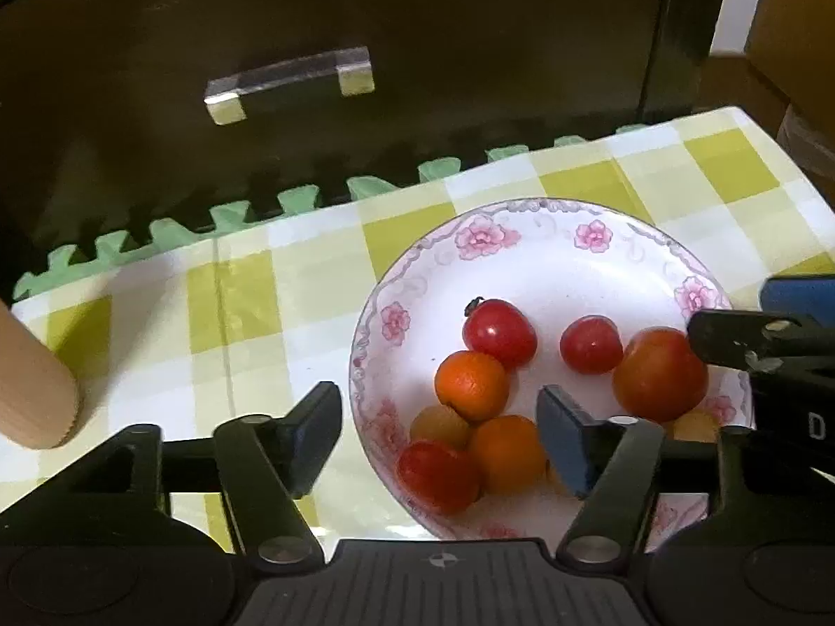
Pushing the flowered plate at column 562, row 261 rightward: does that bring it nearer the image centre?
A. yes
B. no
B
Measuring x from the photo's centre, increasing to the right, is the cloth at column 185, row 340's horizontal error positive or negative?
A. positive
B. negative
B
